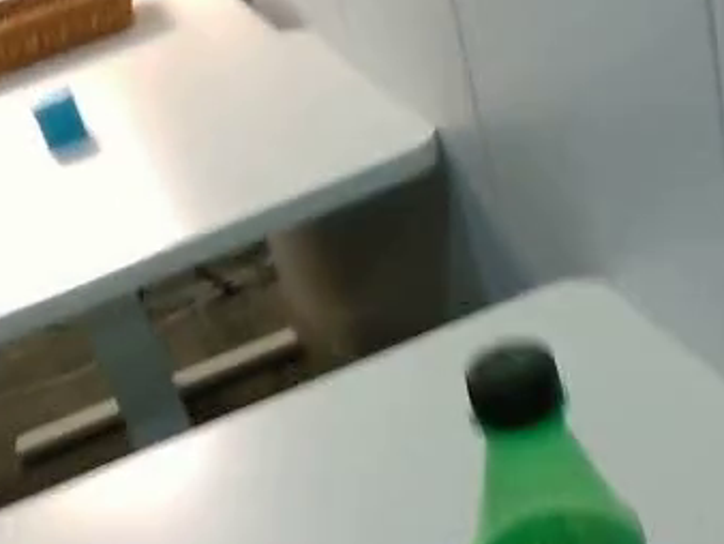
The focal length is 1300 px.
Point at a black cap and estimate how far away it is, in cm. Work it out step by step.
Location: (517, 390)
Edges: (471, 399), (557, 371)
Size in pixels = √((557 - 471)² + (399 - 371)²) = 90 px
Real size ≈ 2.8 cm
Distance = focal length · real size / size in pixels = 1300 · 2.8 / 90 = 40.4 cm
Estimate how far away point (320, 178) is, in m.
1.227
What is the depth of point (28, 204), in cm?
140.4
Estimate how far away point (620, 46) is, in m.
0.750
